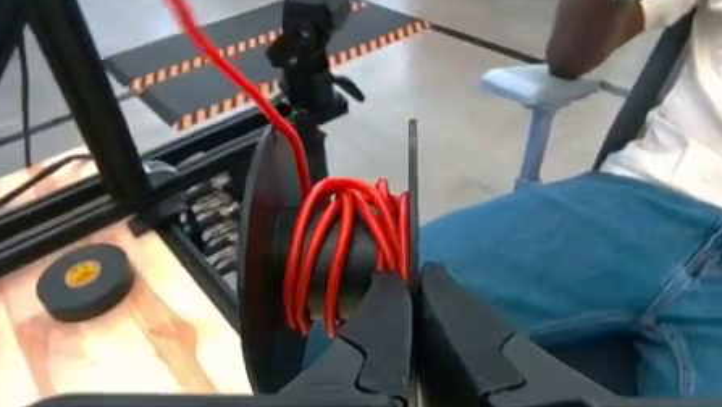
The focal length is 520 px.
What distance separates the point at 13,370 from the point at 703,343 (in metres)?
0.65

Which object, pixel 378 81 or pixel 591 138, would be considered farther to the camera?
pixel 378 81

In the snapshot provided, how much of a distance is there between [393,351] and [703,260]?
65.9cm

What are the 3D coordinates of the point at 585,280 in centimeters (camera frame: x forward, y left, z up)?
(59.8, -25.8, -8.8)

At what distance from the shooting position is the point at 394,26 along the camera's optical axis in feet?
9.20

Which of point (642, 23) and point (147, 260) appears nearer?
point (147, 260)

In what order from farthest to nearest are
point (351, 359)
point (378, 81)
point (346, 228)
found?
point (378, 81) → point (346, 228) → point (351, 359)

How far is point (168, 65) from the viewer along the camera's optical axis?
2.58 m

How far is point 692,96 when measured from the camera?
0.73m

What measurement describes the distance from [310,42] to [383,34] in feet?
7.39

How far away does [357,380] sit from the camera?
0.06m

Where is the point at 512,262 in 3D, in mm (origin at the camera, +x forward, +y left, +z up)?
(596, -173, -67)

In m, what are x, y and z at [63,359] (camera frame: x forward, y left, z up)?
(0.415, 0.236, -0.124)

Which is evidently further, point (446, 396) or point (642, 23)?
point (642, 23)

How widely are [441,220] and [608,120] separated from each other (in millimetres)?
1578

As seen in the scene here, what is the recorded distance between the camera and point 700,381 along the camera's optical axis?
515mm

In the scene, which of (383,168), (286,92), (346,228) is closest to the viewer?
(346,228)

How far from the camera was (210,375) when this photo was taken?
15.52 inches

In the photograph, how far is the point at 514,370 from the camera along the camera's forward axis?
6.3 centimetres

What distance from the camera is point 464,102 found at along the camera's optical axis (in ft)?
7.01

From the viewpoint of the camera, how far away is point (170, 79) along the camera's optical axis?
2.45m

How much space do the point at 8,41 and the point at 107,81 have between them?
0.264 ft

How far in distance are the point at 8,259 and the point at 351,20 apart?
8.806 ft
